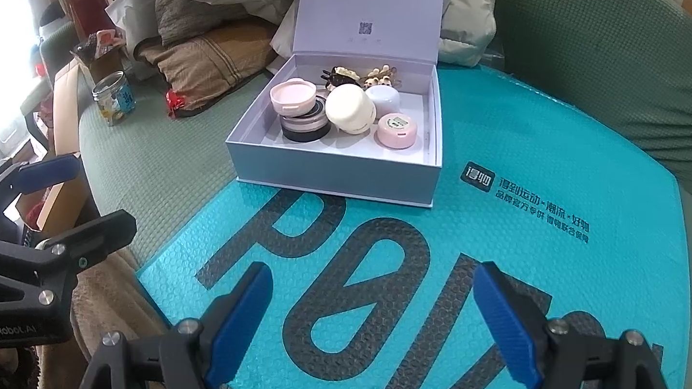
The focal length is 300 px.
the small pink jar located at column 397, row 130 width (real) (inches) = 2
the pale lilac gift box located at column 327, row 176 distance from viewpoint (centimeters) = 29
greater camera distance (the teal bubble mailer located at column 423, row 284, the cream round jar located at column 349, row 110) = cream round jar
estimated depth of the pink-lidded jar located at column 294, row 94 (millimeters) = 338
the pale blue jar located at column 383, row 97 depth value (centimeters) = 37
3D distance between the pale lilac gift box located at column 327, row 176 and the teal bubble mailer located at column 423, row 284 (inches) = 5
